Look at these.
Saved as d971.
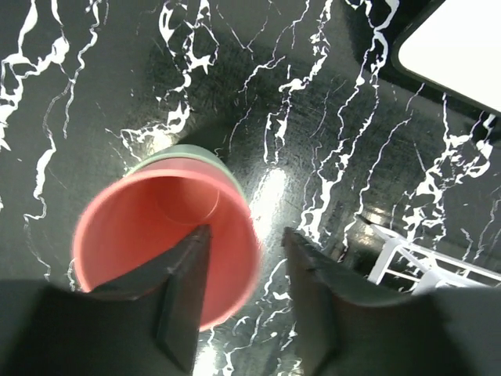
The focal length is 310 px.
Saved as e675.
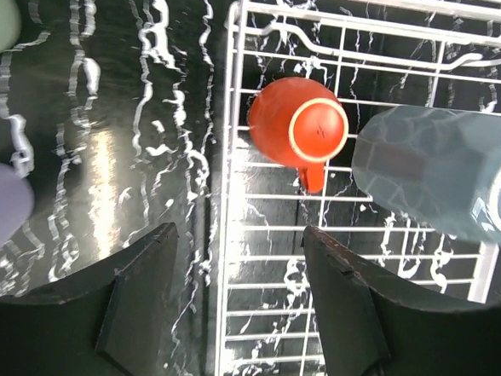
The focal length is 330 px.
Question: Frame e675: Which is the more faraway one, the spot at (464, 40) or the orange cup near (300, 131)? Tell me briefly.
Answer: I'd go with the spot at (464, 40).

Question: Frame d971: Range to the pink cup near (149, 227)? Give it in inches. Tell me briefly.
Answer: 8.2 in from the camera.

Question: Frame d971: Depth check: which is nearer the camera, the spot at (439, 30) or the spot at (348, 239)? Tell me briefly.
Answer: It looks like the spot at (439, 30) is nearer.

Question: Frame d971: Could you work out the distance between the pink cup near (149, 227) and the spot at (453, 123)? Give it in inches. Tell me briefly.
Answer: About 11.0 in, straight-line.

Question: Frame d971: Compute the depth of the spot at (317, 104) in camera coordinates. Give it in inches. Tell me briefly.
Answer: Approximately 10.5 in.

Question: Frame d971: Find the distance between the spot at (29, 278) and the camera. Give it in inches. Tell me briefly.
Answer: 11.6 in or so.

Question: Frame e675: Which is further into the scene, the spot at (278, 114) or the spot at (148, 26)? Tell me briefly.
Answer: The spot at (148, 26) is more distant.

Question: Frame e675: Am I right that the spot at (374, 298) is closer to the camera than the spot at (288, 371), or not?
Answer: yes

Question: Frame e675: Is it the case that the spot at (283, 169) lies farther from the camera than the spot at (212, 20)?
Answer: yes

